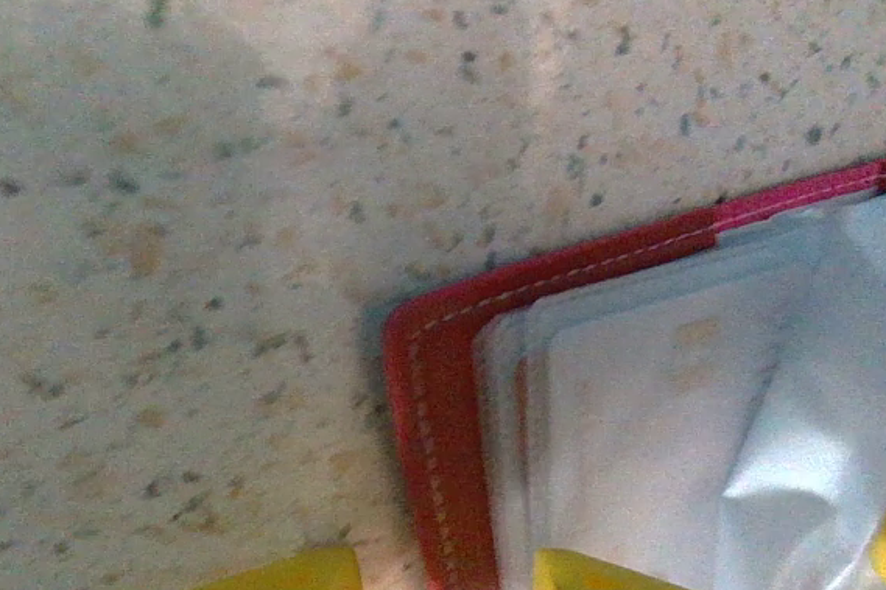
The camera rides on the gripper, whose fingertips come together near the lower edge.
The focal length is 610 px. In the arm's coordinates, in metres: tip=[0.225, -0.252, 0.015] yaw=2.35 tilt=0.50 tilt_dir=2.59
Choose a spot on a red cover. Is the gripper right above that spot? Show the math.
Red cover: at (430, 330)
Where the gripper would land: (441, 579)
Offset right in the picture ≈ 0.000 m
Offset up in the picture ≈ 0.040 m
Picture right, in the arm's axes = (cos(yaw), sin(yaw)) = (cos(2.35), sin(2.35)) = (-0.703, 0.711)
Picture up, in the arm's axes = (-sin(yaw), cos(yaw)) = (-0.711, -0.703)
Move = offset right × picture right + offset up × picture up = 0.000 × (-0.703, 0.711) + 0.040 × (-0.711, -0.703) = (-0.028, -0.028) m
Goal = tip + move = (0.225, -0.252) + (-0.028, -0.028) = (0.197, -0.280) m
Length of the move = √((-0.028)² + (-0.028)²) = 0.040 m
Lined up (within 0.02 m)? 0.040 ≥ 0.02, so no
